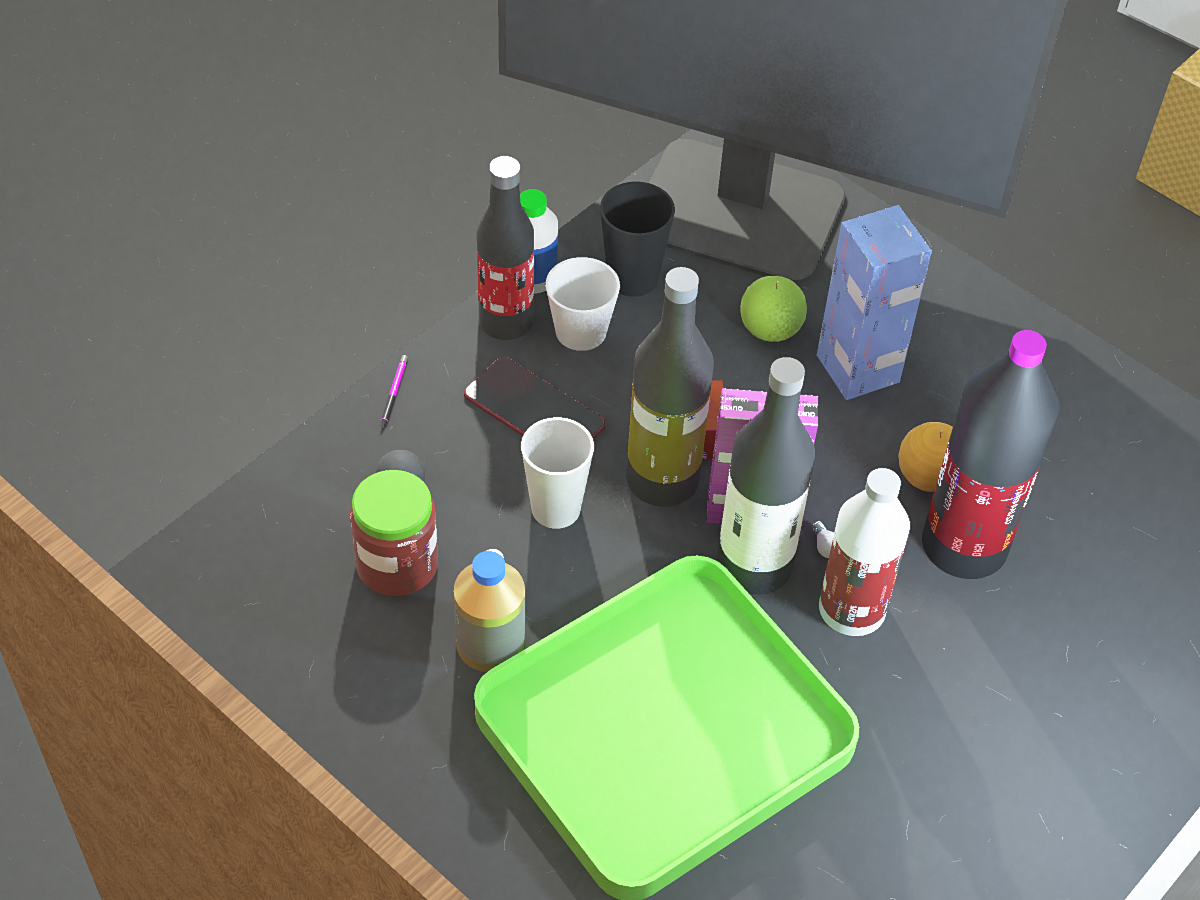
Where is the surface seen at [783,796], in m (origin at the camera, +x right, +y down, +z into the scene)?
(0.166, 0.313, 1.751)

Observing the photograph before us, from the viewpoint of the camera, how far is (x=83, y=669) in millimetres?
1667

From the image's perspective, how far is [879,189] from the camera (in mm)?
3310

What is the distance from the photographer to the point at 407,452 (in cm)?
195.1

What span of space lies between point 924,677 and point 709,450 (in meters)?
0.327

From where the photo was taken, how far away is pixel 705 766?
1794 mm

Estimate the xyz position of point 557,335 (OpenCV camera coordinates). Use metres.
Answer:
(-0.046, -0.124, 2.102)

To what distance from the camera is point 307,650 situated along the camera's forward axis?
1.859m

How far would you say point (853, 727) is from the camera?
179.7cm

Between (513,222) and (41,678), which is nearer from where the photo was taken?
(41,678)

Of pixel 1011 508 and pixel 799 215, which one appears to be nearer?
pixel 1011 508

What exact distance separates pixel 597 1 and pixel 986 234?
136.0cm

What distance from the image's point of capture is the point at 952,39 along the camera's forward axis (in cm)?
193.4

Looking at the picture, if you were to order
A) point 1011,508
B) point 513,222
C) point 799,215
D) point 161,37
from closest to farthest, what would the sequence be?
1. point 1011,508
2. point 513,222
3. point 799,215
4. point 161,37

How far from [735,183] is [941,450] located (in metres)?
0.442

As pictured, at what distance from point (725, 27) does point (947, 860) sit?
2.884 ft

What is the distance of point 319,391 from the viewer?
3001 millimetres
